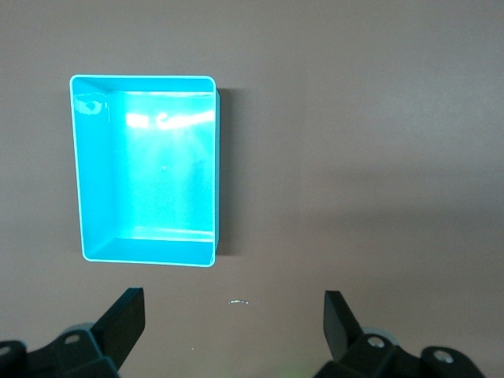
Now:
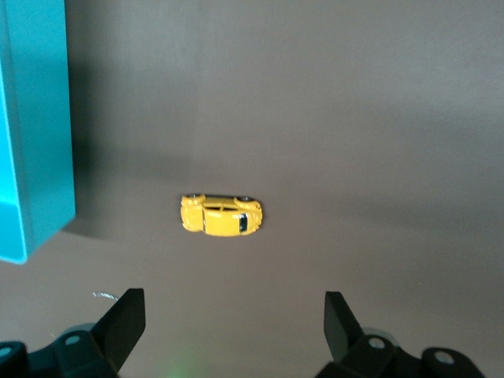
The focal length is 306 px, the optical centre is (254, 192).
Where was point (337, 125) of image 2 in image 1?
[390, 149]
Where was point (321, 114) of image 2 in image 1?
[379, 144]
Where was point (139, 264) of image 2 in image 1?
[266, 269]
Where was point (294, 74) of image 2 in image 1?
[360, 124]
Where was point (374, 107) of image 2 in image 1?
[409, 135]
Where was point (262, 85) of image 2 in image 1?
[342, 133]
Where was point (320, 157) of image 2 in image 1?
[383, 169]
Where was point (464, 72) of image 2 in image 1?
[455, 108]
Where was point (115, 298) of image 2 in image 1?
[246, 302]
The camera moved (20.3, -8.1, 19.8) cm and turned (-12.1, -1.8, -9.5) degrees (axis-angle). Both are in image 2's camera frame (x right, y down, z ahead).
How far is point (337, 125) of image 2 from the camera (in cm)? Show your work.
Same point in image 1: (390, 149)
Lens distortion: small
With the camera's turn undone = (390, 149) rotated by (12.1, 1.8, 9.5) degrees = (419, 105)
Disparity in x = 419 - 337 = 82 px
Pixels from centre = 419 - 254 = 165 px
Depth = (focal length * move right - pixels from centre * move ahead) / disparity = (306 * 20.3 - 165 * 19.8) / 82 = (6211.8 - 3267) / 82 = 2944.8 / 82 = 35.9 cm
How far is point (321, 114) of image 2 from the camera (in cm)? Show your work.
Same point in image 1: (379, 144)
Lens distortion: small
With the camera's turn undone = (379, 144) rotated by (12.1, 1.8, 9.5) degrees = (409, 98)
Disparity in x = 409 - 321 = 88 px
Pixels from centre = 409 - 254 = 155 px
Depth = (focal length * move right - pixels from centre * move ahead) / disparity = (306 * 20.3 - 155 * 19.8) / 88 = (6211.8 - 3069) / 88 = 3142.8 / 88 = 35.7 cm
